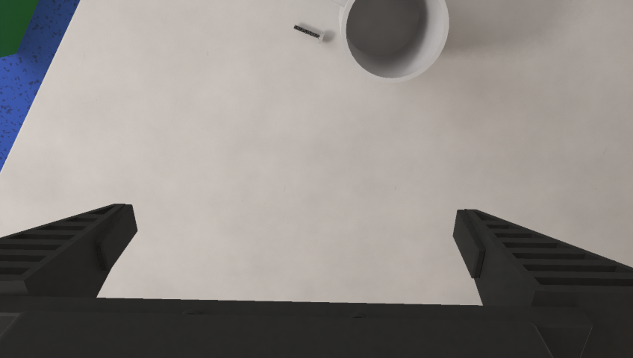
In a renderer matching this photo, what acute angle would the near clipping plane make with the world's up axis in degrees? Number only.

65

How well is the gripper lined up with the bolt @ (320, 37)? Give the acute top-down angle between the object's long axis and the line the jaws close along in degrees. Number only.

21

